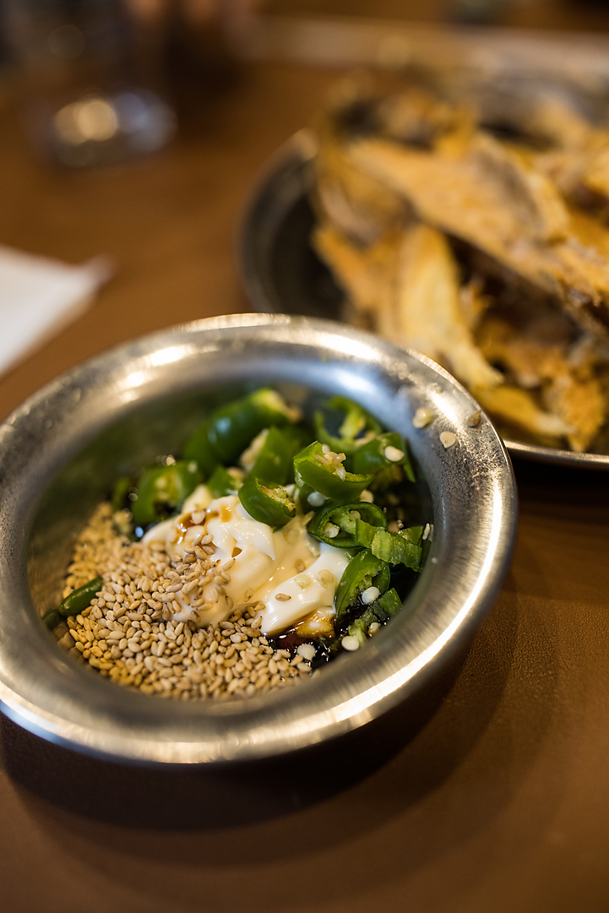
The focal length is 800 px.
Quick one: is the white mayonnaise dollop under 50 mm wide? True or false?
true
What distance separates the pile of sesame seeds from the camera? Report lengths in millimetres.
132
